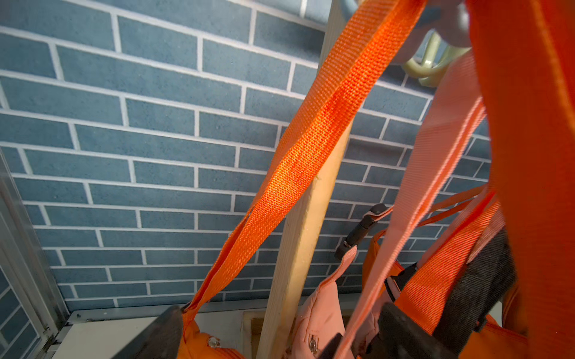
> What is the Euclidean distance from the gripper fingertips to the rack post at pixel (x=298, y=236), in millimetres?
Approximately 67 mm.
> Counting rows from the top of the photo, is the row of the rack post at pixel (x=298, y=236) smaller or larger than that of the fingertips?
The row number is smaller for the rack post at pixel (x=298, y=236).
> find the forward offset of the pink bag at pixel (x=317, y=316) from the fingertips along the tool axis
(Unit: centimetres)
8 cm along the approach axis.
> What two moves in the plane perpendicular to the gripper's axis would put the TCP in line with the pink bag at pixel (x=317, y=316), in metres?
Move 0.04 m right and 0.14 m down.
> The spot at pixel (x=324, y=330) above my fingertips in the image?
No.
